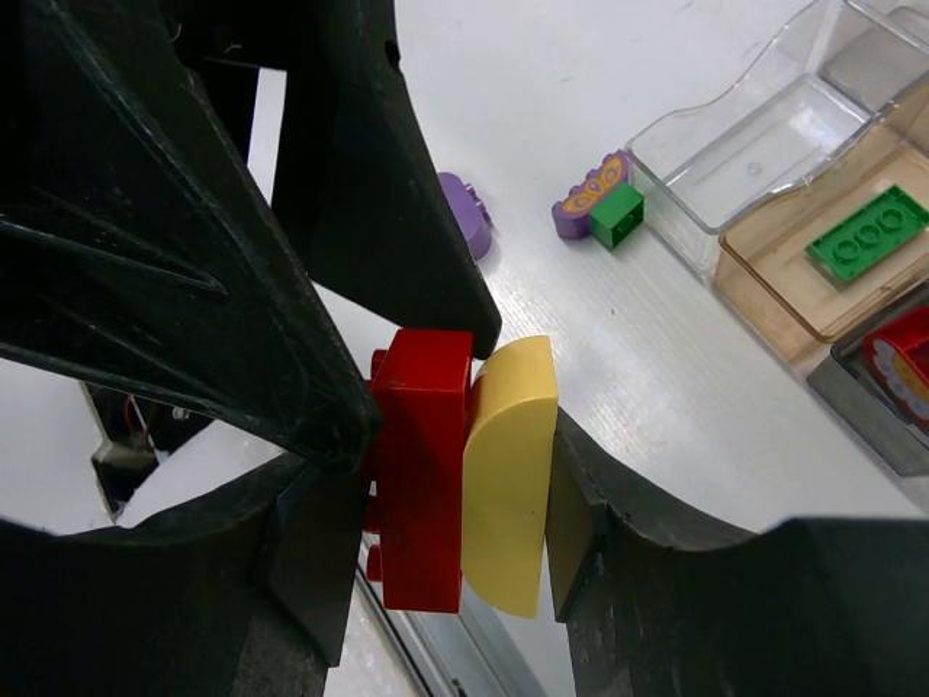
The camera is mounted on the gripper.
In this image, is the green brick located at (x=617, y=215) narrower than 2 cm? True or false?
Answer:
False
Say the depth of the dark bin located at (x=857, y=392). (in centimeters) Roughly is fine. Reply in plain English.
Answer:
In this image, the depth of the dark bin located at (x=857, y=392) is roughly 28 cm.
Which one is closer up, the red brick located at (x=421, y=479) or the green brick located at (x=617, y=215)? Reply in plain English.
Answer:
In the depth comparison of the red brick located at (x=421, y=479) and the green brick located at (x=617, y=215), the closer one is the red brick.
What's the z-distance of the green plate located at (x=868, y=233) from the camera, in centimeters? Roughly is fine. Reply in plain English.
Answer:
The green plate located at (x=868, y=233) appears at a camera distance of 34 cm.
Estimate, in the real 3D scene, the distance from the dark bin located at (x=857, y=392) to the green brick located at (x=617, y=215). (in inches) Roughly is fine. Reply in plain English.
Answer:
The 3D distance between the dark bin located at (x=857, y=392) and the green brick located at (x=617, y=215) comes to 7 in.
